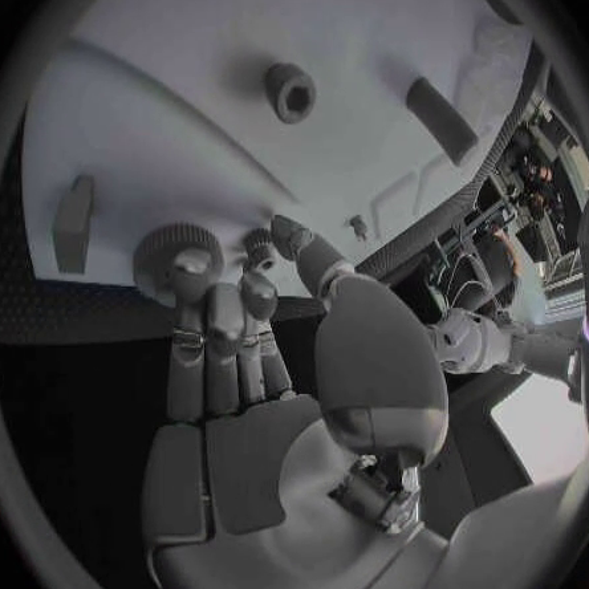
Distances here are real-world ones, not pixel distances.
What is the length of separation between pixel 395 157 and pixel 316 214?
0.07 m

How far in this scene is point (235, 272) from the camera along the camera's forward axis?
16.0cm

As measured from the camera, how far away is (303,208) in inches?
5.00

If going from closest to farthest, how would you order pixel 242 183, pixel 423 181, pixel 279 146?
pixel 279 146 → pixel 242 183 → pixel 423 181

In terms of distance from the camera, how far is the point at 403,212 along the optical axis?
0.20 meters

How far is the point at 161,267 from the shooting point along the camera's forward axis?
89 millimetres

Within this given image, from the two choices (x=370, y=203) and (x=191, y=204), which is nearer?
(x=191, y=204)

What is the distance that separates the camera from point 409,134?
0.293ft

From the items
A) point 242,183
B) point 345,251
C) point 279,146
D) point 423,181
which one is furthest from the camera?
point 345,251

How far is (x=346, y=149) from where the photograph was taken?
0.09 meters

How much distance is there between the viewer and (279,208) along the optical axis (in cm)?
11.6

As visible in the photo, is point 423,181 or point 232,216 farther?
point 423,181

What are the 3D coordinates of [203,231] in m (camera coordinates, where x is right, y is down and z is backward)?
(-0.055, -0.030, -0.098)

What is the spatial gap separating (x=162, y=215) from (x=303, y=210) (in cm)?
9.4

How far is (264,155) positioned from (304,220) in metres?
0.08

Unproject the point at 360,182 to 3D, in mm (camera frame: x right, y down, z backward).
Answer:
(50, -69, -122)

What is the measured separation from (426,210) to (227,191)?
1.026ft

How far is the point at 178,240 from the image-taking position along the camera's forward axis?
0.08 metres

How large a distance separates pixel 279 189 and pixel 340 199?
58 mm

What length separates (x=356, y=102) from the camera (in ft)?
0.20

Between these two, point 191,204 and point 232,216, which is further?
point 232,216

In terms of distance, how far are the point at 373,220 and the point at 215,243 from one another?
0.572 feet

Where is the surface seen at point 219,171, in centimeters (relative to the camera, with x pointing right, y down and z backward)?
(-3.6, -4.7, -7.4)
